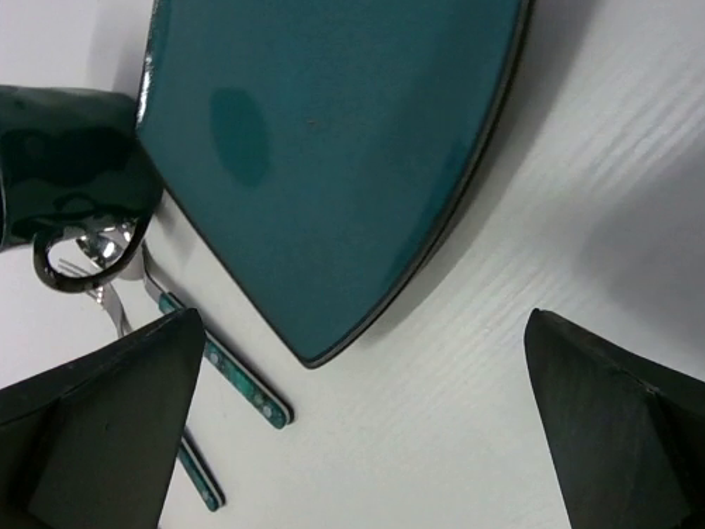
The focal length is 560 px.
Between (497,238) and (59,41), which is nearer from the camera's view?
(497,238)

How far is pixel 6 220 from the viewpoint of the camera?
10.59 inches

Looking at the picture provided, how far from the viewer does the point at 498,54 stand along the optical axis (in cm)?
14.2

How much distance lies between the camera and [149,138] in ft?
0.93

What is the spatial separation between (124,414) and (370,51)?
12.9cm

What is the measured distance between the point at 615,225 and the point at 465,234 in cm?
4.9

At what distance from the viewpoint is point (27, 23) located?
436 mm

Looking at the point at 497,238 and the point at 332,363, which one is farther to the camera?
the point at 332,363

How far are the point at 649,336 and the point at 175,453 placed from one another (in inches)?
5.02

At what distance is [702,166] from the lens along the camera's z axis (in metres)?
0.13

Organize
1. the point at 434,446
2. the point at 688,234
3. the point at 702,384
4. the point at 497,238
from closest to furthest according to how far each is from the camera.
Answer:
the point at 702,384 → the point at 688,234 → the point at 497,238 → the point at 434,446

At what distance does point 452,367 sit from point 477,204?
6.1 centimetres

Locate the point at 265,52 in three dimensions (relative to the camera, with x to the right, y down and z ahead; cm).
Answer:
(-3.4, -8.2, 21.1)

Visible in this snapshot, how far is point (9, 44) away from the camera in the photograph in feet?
1.55

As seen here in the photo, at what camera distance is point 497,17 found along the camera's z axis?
14.0 cm

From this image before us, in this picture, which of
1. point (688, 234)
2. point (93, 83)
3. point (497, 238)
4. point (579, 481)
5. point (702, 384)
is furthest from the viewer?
point (93, 83)

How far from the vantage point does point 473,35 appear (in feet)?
0.48

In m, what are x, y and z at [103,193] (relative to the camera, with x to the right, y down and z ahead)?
(-0.134, -0.038, 0.298)

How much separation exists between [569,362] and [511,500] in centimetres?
10.2

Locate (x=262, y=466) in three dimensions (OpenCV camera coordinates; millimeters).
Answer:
(-49, 111, 309)

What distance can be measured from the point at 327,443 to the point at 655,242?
0.572ft

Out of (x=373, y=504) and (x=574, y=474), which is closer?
(x=574, y=474)

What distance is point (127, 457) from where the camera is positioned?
105mm
